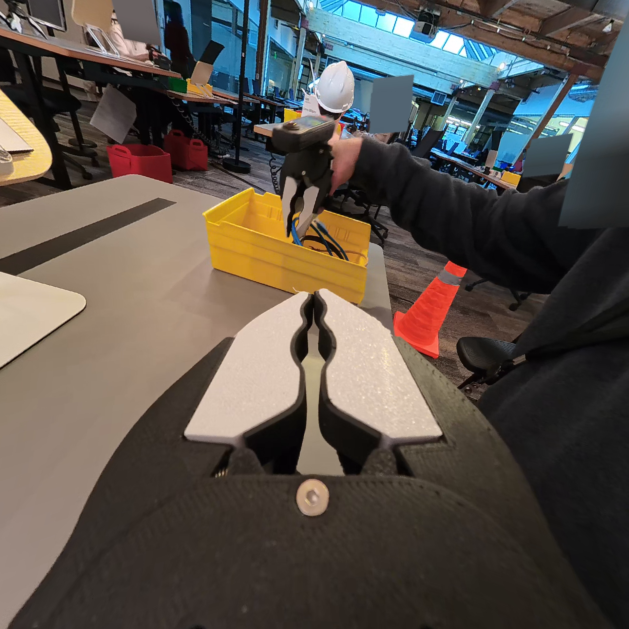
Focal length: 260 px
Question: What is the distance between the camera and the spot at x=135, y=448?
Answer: Close to 6.1 cm.

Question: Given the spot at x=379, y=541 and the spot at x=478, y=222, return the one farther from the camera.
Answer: The spot at x=478, y=222 is further.

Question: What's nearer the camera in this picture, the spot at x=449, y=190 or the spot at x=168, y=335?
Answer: That would be the spot at x=168, y=335.

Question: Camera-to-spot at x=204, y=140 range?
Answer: I'd estimate 320.6 cm.

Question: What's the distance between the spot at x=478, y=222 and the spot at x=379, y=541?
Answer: roughly 47.9 cm

